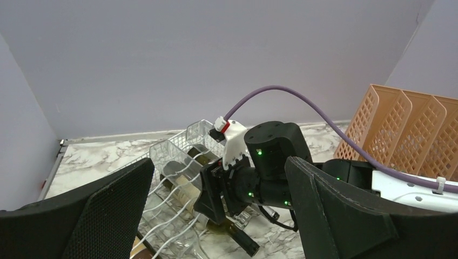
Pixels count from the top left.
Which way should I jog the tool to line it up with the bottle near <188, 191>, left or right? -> left
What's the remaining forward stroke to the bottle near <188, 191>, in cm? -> 16.3
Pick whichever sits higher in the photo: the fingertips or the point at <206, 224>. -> the fingertips
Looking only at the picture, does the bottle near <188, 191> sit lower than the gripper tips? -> yes
